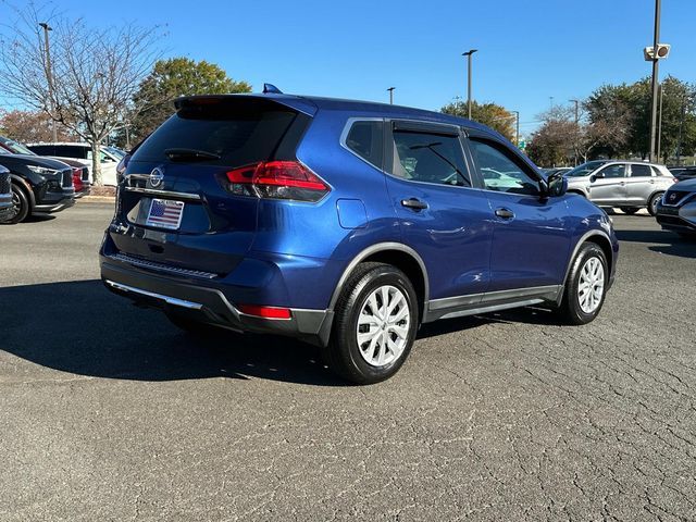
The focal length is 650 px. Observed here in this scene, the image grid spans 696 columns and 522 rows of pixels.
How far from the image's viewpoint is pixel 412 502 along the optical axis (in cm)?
281

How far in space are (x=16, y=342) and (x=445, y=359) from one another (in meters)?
3.23

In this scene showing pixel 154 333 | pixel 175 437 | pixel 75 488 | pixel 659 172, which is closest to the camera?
pixel 75 488

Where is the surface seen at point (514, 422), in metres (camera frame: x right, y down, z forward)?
(0.95, 0.92, 3.67)

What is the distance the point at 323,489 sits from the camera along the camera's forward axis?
2.89 m

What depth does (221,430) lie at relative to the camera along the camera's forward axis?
137 inches

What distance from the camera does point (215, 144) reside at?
3.95 metres

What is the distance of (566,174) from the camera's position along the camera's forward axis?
20.2 m

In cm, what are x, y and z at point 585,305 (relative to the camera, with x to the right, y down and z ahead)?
(216, 40, 586)

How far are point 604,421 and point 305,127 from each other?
2437 millimetres

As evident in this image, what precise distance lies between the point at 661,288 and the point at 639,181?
13.5m

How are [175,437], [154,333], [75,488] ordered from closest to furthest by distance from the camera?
[75,488]
[175,437]
[154,333]

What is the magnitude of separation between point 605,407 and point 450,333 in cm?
176

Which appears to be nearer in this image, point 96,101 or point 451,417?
point 451,417

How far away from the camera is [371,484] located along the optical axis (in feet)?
9.68

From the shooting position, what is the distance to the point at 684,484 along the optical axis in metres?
3.01

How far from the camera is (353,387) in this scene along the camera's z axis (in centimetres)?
415

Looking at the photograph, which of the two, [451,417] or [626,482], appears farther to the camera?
[451,417]

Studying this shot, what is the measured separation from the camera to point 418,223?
13.9 ft

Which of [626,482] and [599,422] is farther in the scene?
[599,422]

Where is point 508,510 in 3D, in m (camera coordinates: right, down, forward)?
(0.69, 1.07, 2.77)

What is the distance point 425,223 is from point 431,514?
2.06 m

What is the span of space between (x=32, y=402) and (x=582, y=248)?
14.8 ft
